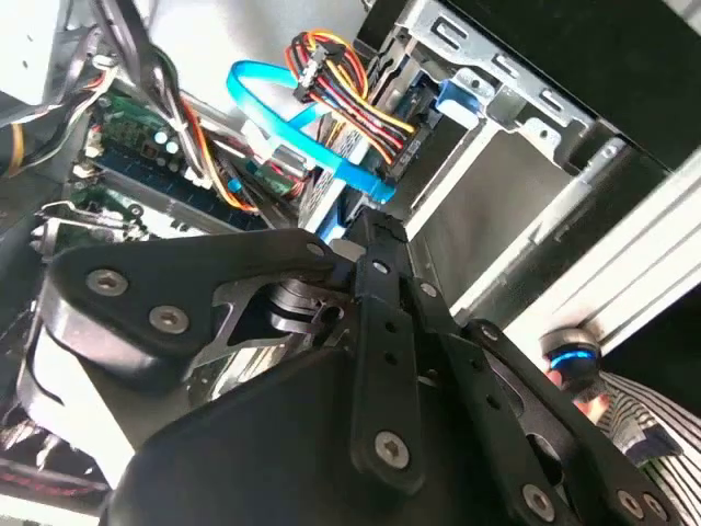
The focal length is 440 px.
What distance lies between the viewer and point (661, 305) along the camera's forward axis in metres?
0.402

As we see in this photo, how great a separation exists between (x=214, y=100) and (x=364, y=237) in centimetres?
21.0

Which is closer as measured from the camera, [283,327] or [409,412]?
[409,412]

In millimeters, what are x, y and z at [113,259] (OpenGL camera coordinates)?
(-42, 0, -77)

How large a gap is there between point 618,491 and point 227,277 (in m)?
0.085

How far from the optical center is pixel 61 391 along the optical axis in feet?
0.230

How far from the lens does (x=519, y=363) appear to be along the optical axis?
0.109m

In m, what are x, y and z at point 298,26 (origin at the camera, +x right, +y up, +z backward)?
(-0.031, 0.145, -0.267)

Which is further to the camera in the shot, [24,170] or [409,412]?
[24,170]

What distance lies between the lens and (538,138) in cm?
14.9

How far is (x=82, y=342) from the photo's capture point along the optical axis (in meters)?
0.067

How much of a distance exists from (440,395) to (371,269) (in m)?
0.040

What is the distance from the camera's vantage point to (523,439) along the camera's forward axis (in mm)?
78

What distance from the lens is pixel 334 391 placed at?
3.02 inches

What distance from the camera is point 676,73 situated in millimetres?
121

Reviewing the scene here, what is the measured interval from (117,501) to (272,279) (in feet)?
0.184

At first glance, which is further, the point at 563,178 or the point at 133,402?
the point at 563,178
